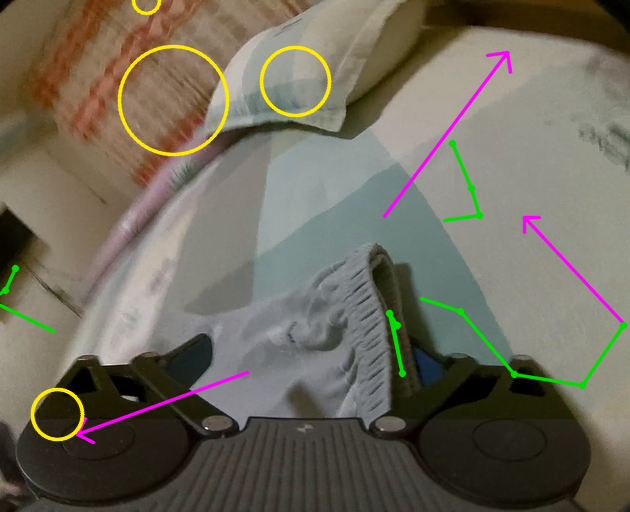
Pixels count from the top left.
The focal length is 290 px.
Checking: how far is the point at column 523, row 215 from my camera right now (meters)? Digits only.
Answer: 0.13
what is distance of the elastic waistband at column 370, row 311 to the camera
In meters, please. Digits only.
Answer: 0.13
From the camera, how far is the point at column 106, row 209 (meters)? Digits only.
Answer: 2.39
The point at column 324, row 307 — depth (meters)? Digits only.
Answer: 0.16
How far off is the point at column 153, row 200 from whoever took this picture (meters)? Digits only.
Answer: 0.99
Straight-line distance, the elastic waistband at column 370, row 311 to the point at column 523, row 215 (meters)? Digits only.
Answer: 0.11
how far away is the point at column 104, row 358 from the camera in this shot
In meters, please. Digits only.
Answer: 0.52
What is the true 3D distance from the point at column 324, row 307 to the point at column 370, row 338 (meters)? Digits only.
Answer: 0.04
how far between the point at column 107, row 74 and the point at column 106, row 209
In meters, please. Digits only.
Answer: 1.35
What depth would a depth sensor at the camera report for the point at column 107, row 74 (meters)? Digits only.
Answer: 1.69
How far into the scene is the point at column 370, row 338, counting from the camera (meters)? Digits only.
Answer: 0.12
